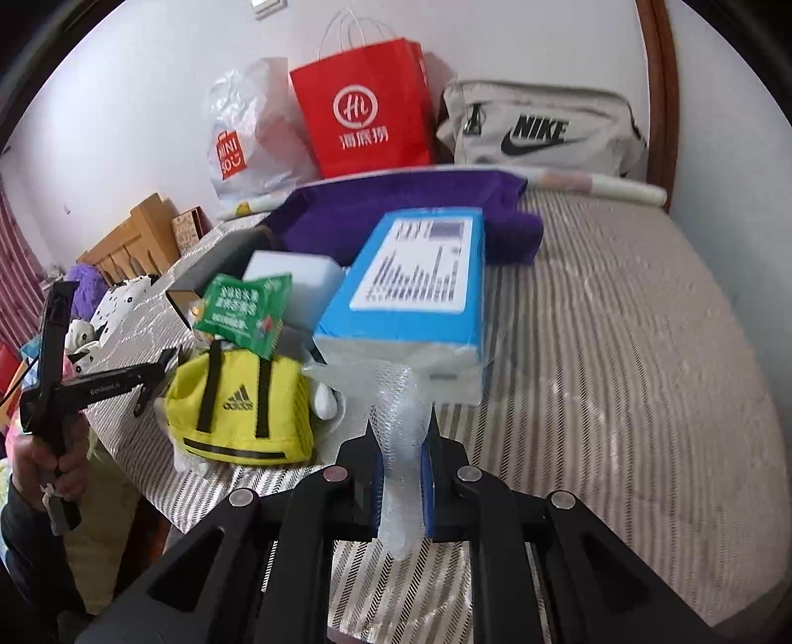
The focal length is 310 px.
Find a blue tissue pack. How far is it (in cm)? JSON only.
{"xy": [408, 302], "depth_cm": 16.2}
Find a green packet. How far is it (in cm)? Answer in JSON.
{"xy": [240, 311], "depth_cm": 20.2}
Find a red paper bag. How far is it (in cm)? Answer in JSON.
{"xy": [364, 99], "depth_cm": 41.3}
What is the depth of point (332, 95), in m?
0.413
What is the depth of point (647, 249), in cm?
26.3
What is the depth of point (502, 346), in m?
0.209
